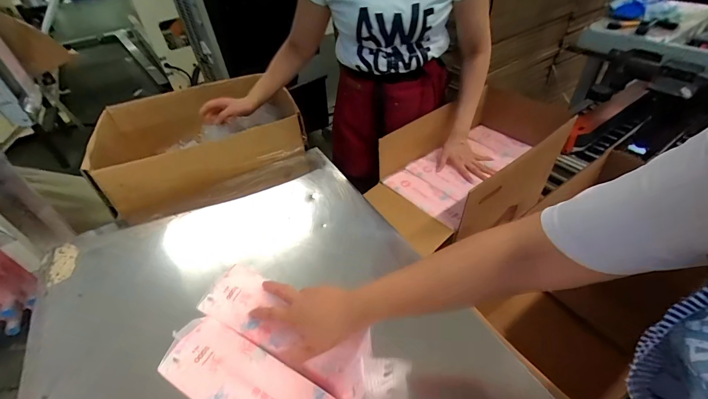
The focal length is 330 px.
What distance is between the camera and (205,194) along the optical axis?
0.940 metres

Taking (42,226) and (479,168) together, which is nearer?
(479,168)

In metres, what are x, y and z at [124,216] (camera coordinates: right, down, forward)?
(-0.617, 0.045, 0.879)

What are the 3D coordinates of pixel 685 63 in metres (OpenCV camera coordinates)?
(1.149, -0.473, 1.137)

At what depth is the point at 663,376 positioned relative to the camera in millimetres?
330

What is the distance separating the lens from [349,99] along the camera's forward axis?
91.0cm

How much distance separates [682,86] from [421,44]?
1047mm

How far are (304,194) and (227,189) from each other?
274 mm

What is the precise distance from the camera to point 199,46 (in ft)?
5.724

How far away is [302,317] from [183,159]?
61.8 centimetres

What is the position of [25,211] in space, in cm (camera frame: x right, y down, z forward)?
(-126.9, 4.5, 126.5)

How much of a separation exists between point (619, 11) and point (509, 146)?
3.269ft

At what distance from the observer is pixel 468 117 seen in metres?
1.042

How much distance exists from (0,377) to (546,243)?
2.156 metres

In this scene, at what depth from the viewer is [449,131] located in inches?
40.69

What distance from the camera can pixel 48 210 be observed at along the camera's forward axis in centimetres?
129.7

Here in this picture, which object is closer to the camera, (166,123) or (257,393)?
(257,393)

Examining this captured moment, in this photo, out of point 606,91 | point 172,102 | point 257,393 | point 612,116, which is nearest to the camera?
point 257,393

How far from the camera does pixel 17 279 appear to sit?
3.817 feet

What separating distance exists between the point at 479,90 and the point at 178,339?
3.208ft

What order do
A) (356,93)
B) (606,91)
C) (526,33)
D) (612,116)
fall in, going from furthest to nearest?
(526,33) > (612,116) > (606,91) > (356,93)

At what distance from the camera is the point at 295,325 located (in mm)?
438

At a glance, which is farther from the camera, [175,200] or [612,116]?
[612,116]
